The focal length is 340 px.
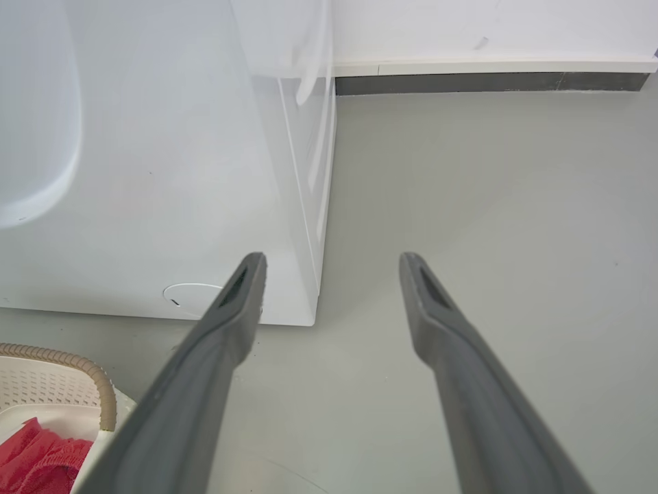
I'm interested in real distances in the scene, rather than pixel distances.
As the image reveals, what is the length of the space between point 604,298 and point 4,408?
0.811 metres

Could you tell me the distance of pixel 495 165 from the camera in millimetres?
620

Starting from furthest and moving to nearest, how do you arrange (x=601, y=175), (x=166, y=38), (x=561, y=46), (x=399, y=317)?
(x=561, y=46) > (x=601, y=175) > (x=399, y=317) > (x=166, y=38)

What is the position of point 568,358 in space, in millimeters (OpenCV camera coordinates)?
(300, 140, 419)

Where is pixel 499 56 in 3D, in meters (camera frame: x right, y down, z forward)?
(0.354, -0.397, 0.689)

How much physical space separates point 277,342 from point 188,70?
368mm

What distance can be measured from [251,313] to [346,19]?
75.1cm

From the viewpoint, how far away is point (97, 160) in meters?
0.214

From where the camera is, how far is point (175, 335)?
1.538 ft

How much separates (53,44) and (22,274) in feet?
1.039

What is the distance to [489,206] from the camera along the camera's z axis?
22.29 inches

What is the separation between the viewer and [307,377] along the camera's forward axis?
1.414ft

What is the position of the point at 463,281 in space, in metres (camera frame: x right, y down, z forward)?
(0.195, 0.050, 0.491)

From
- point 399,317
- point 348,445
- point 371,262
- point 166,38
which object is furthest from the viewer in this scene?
point 371,262

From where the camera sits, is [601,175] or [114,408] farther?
[601,175]

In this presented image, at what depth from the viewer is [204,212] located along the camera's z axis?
9.95 inches

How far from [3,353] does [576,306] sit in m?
0.669

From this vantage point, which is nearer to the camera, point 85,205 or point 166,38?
point 166,38

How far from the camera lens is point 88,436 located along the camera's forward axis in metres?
0.400

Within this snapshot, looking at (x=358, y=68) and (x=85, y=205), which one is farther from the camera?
(x=358, y=68)

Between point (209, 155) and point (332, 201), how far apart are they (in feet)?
1.322

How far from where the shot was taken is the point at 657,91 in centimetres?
71.0

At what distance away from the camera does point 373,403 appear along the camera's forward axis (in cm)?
40.8
